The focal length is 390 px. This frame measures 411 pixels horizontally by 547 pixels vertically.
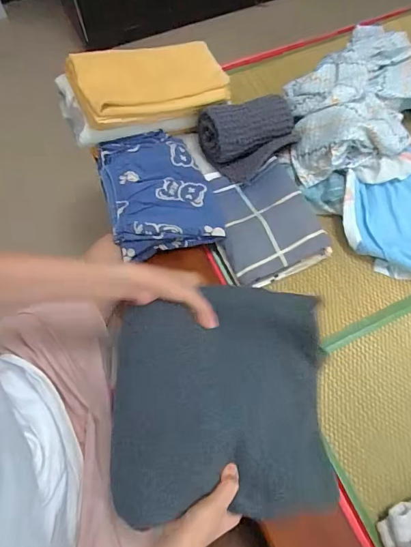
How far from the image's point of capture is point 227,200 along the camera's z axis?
79.8cm

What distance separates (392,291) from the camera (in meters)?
0.76

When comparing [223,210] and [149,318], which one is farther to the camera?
[223,210]

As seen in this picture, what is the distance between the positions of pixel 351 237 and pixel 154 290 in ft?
1.49

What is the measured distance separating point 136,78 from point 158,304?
1.553 feet

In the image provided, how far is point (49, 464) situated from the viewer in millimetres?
478

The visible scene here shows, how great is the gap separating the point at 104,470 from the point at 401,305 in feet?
1.95

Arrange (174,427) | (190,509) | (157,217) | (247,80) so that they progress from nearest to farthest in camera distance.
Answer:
(190,509) → (174,427) → (157,217) → (247,80)

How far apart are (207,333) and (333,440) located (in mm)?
318

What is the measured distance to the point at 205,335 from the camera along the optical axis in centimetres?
49.8

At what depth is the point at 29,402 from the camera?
1.642ft

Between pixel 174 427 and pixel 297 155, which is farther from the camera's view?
pixel 297 155

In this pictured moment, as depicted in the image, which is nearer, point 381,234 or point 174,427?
point 174,427

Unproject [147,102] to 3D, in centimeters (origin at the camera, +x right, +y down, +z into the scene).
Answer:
(-11.0, -32.7, 74.7)

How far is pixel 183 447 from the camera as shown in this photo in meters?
0.47

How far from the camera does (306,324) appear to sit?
0.48 m

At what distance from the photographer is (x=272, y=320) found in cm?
49.0

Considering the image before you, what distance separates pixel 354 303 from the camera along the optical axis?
751 mm

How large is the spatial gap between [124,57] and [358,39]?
63.2cm

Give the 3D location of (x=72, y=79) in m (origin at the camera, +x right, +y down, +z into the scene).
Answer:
(-0.249, -0.364, 0.732)

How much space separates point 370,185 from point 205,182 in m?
0.35

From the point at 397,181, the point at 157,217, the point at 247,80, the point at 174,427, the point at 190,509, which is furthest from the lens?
the point at 247,80

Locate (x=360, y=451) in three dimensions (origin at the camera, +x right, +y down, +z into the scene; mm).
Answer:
(253, 290, 636)
